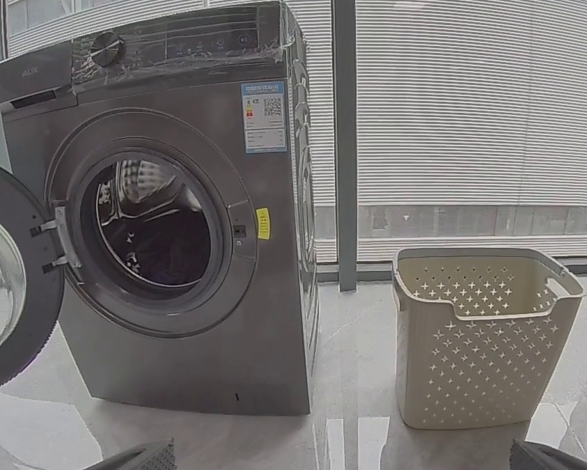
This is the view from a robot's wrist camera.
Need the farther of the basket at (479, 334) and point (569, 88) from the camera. Point (569, 88).
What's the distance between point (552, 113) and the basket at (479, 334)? About 108.2 centimeters.
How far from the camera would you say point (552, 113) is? About 114.7 centimeters.
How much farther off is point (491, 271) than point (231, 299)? About 10.8 centimeters.
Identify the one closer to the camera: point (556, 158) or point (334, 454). Point (334, 454).
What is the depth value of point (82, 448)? About 70.7 centimeters.
